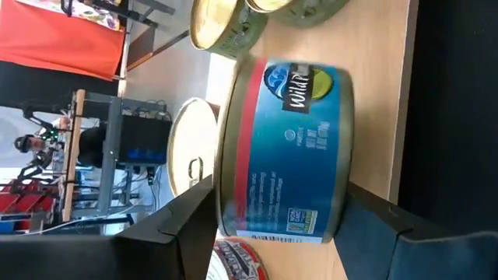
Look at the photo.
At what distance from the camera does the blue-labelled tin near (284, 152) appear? Along the camera's viewing axis, the blue-labelled tin near (284, 152) is 3.1 in out.
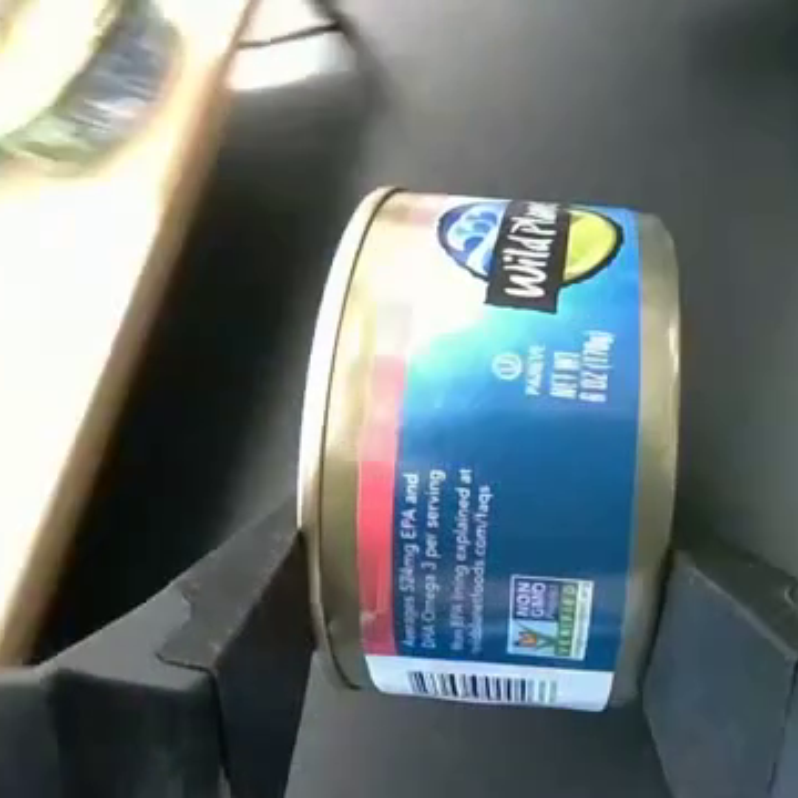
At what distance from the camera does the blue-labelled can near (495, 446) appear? Along the camera's viewing axis, the blue-labelled can near (495, 446) is 3.2 in out.
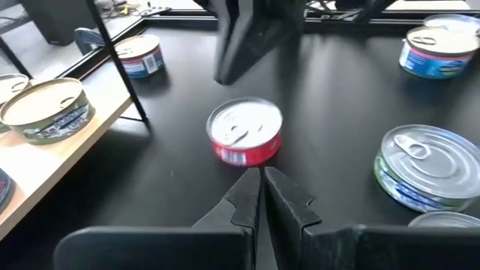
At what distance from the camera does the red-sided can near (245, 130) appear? Along the camera's viewing axis, the red-sided can near (245, 130) is 10.1 in out.
